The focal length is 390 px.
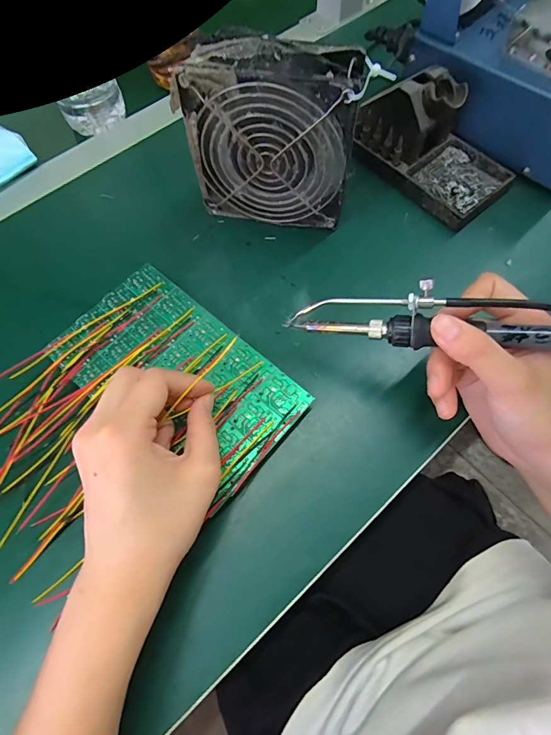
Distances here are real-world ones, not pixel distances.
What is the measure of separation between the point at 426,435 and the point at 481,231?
193 millimetres

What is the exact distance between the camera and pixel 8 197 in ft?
1.242

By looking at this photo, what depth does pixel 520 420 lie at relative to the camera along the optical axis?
21.1cm

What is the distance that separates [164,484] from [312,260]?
21.7 cm

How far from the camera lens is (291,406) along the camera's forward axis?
0.872ft

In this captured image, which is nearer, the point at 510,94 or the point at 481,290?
the point at 481,290

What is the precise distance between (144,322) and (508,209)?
32.6cm

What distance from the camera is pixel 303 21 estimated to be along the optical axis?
0.471m

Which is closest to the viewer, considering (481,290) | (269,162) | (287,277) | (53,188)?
(481,290)

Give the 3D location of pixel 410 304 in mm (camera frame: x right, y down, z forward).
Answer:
(79, -37, 226)

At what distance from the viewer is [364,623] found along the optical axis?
334mm

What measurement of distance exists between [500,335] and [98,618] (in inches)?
9.89

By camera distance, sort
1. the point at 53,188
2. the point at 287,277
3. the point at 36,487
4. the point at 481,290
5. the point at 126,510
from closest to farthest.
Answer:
the point at 126,510, the point at 481,290, the point at 36,487, the point at 287,277, the point at 53,188

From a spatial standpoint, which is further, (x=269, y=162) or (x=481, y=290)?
(x=269, y=162)

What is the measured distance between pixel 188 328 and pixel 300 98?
167 mm

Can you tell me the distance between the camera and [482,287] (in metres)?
0.234

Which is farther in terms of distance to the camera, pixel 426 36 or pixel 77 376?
pixel 426 36

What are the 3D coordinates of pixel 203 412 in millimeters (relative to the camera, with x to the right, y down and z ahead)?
(-43, 27, 234)

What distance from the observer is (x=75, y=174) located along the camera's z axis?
394 mm

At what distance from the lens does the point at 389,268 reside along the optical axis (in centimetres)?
32.3

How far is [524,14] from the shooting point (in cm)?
31.1

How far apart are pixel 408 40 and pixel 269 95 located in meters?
0.183

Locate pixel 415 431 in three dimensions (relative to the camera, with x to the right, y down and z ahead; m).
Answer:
(0.099, 0.045, 0.276)
